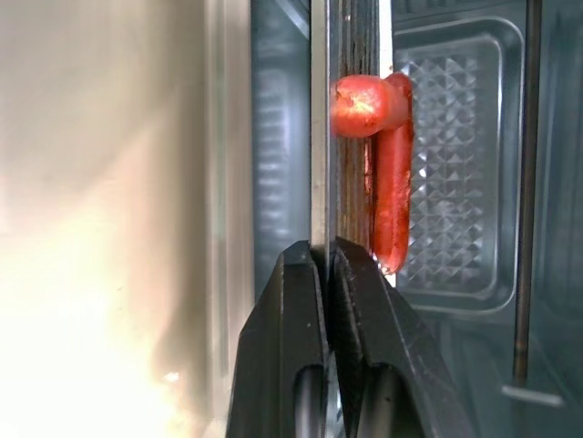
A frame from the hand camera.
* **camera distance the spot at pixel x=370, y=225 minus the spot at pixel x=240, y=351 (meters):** 0.098
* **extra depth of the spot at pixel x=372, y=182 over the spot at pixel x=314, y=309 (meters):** 0.094
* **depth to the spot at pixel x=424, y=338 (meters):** 0.064
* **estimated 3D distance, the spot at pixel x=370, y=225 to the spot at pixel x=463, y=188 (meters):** 0.208
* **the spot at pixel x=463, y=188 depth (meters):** 0.324
